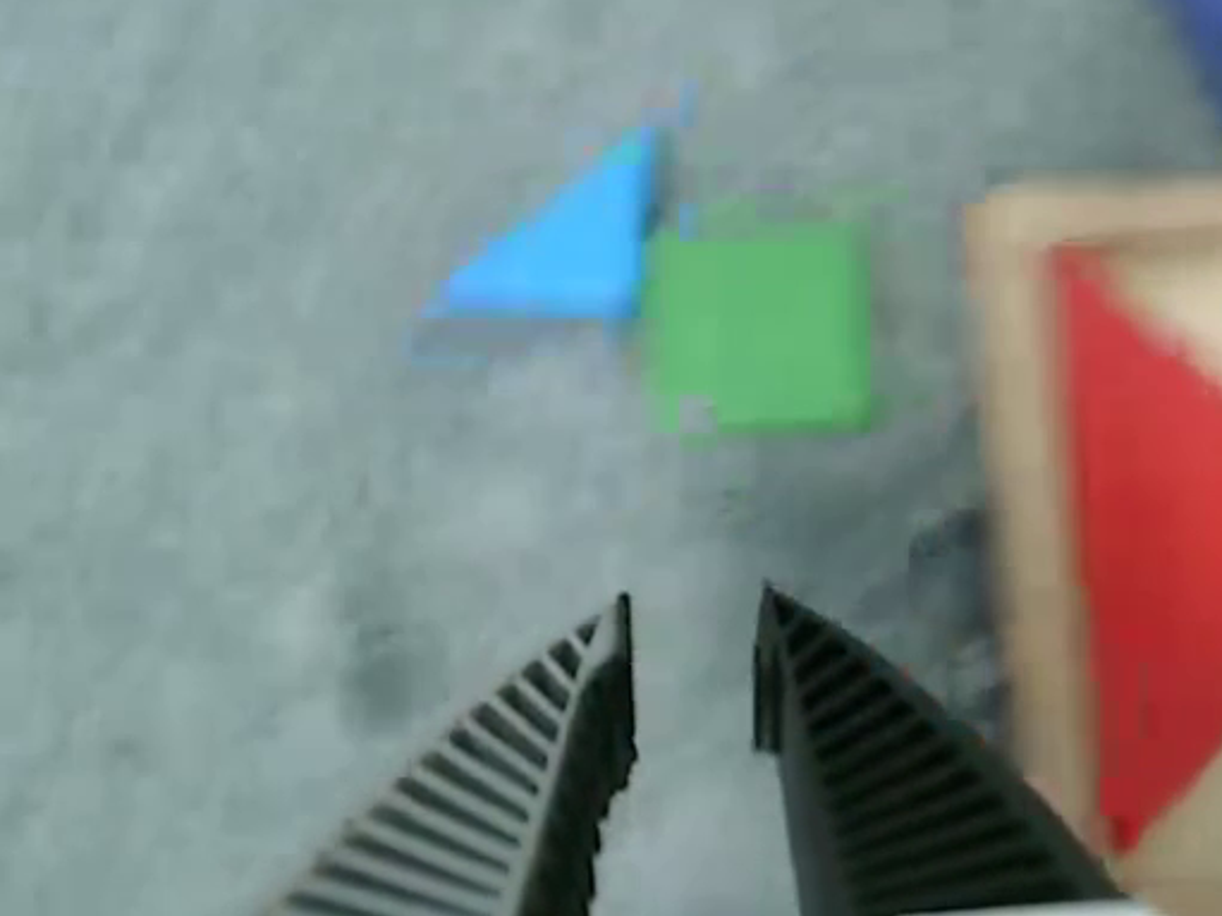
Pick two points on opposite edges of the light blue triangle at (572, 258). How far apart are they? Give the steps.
Real span ≈ 2.0 cm
Endpoints: (535, 210), (620, 319)
Span in the image = √((620 - 535)² + (319 - 210)²) = 138 px
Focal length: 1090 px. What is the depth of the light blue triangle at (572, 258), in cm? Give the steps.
Distance from the camera = focal length × real span / span in the image = 1090 × 2.0 / 138 = 15.8 cm
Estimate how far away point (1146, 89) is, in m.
0.161
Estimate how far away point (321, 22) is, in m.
0.172
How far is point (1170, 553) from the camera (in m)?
0.143
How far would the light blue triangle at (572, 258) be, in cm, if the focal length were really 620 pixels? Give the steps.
Distance from the camera = focal length × real span / span in the image = 620 × 2.0 / 138 = 9.0 cm
